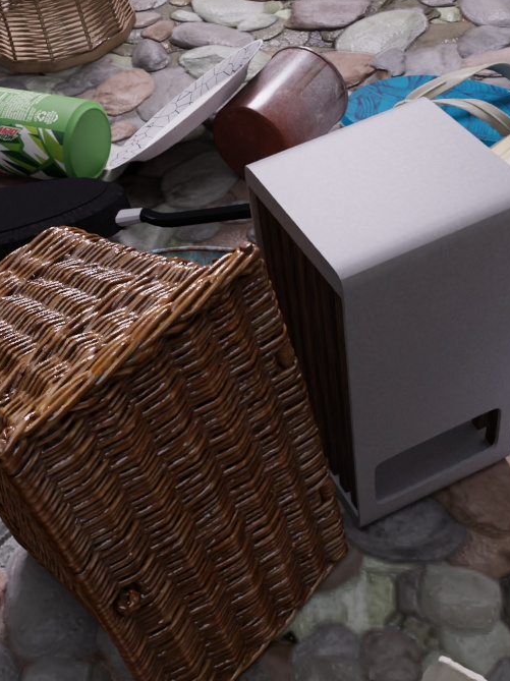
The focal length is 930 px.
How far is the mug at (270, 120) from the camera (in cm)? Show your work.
Endpoints: (213, 139), (341, 74)
True span ≈ 13.6 cm
Span in the image = √((341 - 213)² + (139 - 74)²) = 144 px
Depth = focal length × true span / span in the image = 930 × 13.6 / 144 = 87.8 cm
